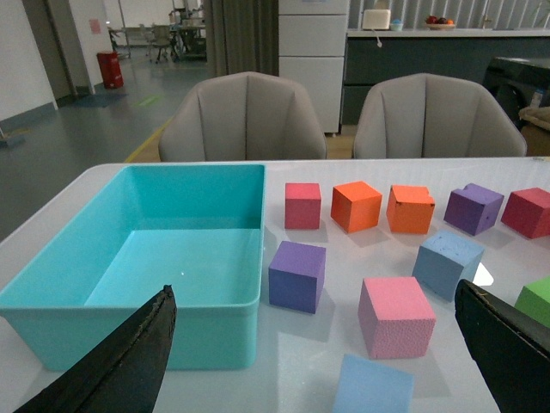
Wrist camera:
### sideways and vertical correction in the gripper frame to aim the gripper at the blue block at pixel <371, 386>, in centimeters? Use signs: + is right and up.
[+7.0, -19.1]

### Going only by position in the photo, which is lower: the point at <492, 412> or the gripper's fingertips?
the point at <492, 412>

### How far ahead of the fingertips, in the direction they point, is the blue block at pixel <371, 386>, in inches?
3.6

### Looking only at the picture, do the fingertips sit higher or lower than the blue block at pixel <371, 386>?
higher

